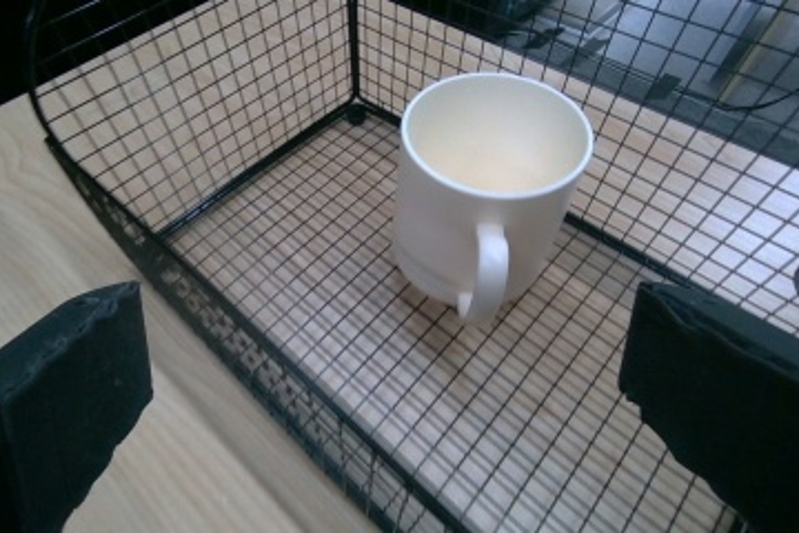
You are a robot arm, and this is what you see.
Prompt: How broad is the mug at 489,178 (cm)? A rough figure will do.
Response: 7 cm

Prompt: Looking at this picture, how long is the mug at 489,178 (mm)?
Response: 114 mm

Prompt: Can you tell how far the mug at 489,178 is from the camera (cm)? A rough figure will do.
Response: 27 cm

